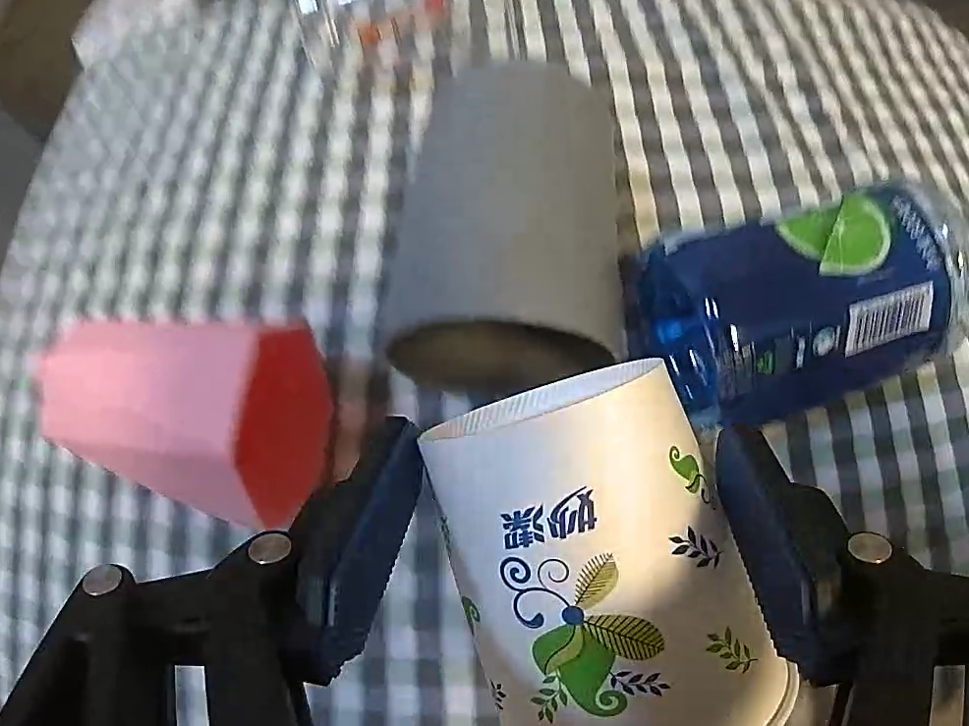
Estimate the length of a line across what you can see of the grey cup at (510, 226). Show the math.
Real size ≈ 6.5 cm
Edges: (398, 233), (615, 221)
Apparent size = √((615 - 398)² + (233 - 221)²) = 217 px
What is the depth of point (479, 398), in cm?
20.5
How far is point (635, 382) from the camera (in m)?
0.105
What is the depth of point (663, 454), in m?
0.101
